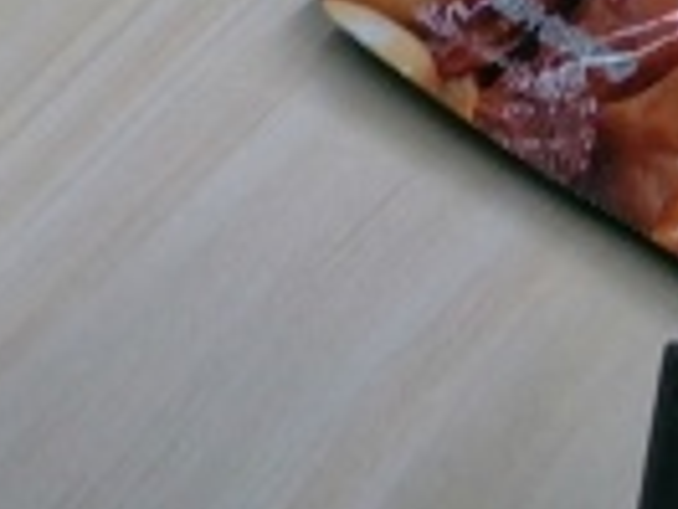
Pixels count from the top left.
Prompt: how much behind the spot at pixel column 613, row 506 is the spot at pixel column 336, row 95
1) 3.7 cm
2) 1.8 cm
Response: 1)

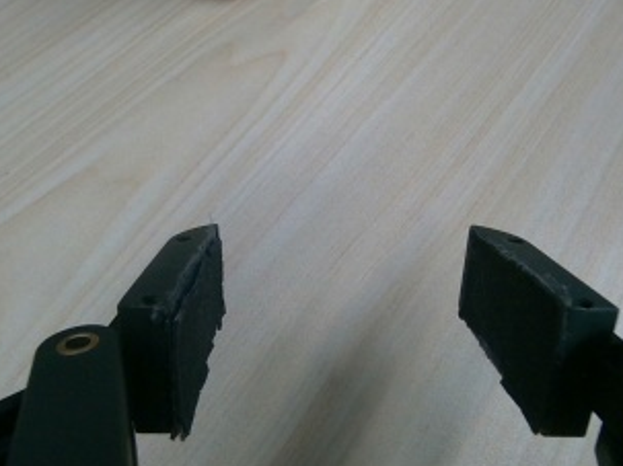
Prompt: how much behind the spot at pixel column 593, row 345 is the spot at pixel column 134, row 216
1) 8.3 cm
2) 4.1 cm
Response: 1)

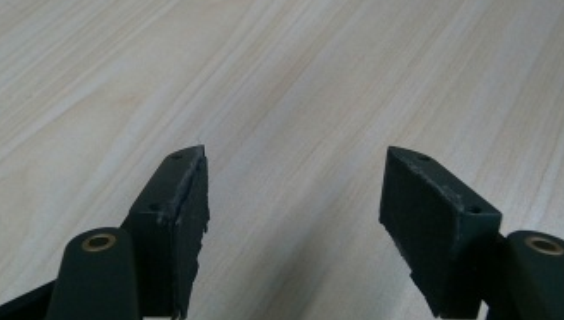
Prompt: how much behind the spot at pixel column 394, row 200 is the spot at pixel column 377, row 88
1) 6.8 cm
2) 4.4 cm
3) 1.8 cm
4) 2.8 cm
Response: 1)

